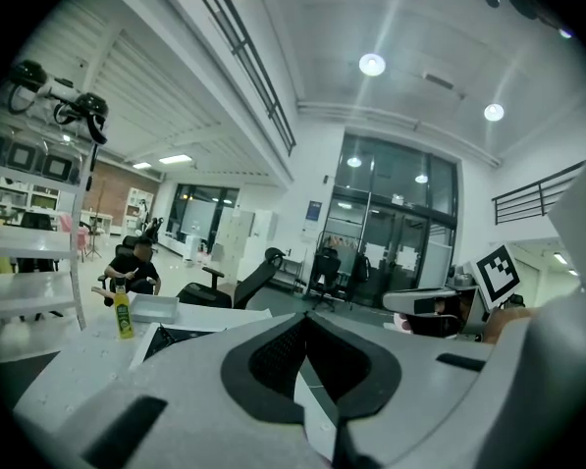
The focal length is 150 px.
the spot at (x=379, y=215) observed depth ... 3.24 m
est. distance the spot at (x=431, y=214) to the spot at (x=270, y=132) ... 4.05 m
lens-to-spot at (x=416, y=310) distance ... 0.14 m
